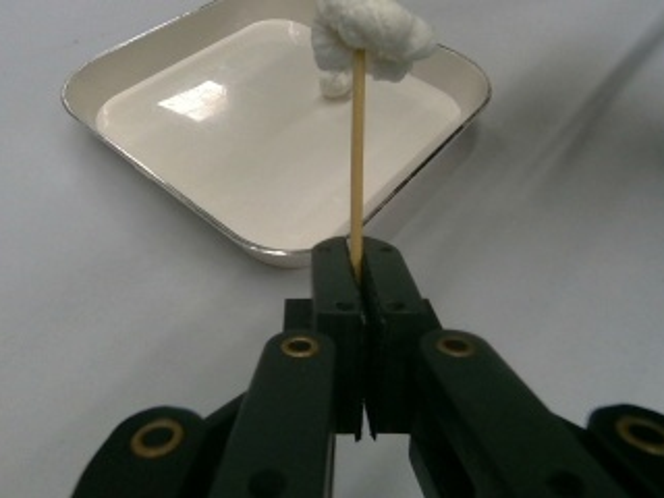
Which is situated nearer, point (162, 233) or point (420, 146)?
point (162, 233)

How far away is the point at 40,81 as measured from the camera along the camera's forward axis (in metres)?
0.212

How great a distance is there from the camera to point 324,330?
0.078m

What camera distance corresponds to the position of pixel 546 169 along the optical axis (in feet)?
0.666

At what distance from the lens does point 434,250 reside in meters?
0.171

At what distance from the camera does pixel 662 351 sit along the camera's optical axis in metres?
0.154

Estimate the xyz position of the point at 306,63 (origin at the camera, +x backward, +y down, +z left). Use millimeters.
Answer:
(-233, -97, 14)

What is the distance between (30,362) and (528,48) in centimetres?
28.6

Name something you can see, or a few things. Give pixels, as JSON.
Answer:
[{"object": "skewer", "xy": [357, 156]}]

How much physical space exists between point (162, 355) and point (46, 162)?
0.107m

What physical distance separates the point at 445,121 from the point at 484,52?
0.242 feet

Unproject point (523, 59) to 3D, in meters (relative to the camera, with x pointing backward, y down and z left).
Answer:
(-0.257, -0.106, -0.107)

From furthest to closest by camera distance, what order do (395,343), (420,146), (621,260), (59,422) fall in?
(420,146) → (621,260) → (59,422) → (395,343)

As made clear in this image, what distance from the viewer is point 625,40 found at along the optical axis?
277mm

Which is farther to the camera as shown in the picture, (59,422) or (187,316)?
(187,316)

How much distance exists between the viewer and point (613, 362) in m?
0.150

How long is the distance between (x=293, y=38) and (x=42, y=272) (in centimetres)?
17.8

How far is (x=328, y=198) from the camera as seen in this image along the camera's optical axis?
0.180m
